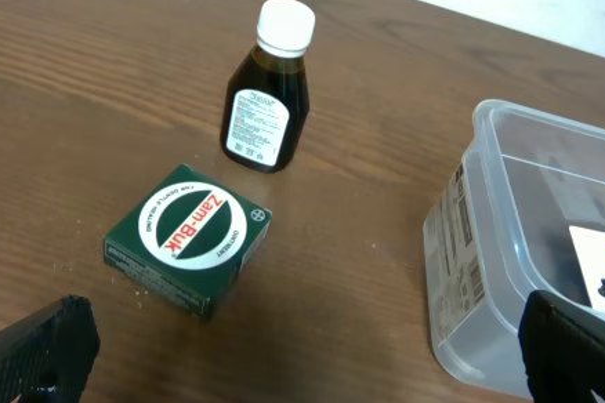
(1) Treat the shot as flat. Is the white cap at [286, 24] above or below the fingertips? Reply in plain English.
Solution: The white cap at [286, 24] appears above the fingertips in the shot.
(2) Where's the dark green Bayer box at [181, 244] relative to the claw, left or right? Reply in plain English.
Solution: To reach the dark green Bayer box at [181, 244], the hand has to go left.
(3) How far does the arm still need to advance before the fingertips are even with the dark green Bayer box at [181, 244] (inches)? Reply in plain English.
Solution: Only counting the approach direction, the dark green Bayer box at [181, 244] is forward of the fingertip plane by 4.5 inches.
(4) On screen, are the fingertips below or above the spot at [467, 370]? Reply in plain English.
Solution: In the photo, the fingertips are above the spot at [467, 370].
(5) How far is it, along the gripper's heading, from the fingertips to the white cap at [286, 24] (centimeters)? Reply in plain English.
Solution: The forward offset of the white cap at [286, 24] from the gripper's fingertips along the gripper's axis is 17.8 centimeters.
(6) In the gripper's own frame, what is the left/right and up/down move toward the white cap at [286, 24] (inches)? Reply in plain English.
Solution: In the gripper's own frame, pointing the fingers straight at the white cap at [286, 24] calls for a shift of 0.2 inches left and 1.2 inches up.
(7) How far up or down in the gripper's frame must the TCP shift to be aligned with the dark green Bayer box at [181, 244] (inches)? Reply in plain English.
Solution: The TCP, moving up or down in the gripper frame to center on the dark green Bayer box at [181, 244], needs to go 2.7 inches down.
